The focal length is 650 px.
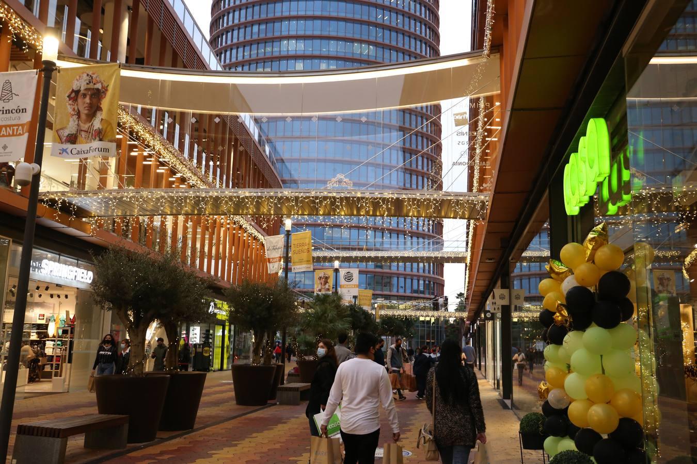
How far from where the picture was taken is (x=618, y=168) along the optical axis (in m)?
5.35

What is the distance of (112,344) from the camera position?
16344 mm

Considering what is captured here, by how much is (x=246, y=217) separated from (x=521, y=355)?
89.9 ft

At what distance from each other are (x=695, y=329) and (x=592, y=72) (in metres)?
3.13

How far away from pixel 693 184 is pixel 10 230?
18145mm

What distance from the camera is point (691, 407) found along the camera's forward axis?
124 inches

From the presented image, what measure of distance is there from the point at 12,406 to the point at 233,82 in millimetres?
14580

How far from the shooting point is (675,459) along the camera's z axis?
335 centimetres

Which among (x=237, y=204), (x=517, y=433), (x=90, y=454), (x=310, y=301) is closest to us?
(x=90, y=454)

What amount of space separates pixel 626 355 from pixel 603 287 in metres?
0.54

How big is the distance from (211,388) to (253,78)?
10.7 metres

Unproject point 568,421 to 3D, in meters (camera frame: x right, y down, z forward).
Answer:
(2.08, 1.80, 6.20)

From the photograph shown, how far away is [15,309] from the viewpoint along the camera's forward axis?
771 centimetres

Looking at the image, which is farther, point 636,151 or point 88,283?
point 88,283

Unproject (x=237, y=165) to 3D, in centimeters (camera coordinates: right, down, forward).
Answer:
(-596, -357, 3522)

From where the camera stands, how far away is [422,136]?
67.8 feet

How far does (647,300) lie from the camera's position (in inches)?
148

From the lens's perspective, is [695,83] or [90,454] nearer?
[695,83]

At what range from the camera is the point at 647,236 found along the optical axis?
3680 millimetres

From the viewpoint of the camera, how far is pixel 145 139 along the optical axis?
2508cm

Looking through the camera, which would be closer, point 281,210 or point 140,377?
point 140,377

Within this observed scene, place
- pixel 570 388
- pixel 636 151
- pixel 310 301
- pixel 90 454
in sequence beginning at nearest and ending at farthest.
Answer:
pixel 636 151, pixel 570 388, pixel 90 454, pixel 310 301

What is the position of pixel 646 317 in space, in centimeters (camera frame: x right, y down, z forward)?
(175, 50, 384)
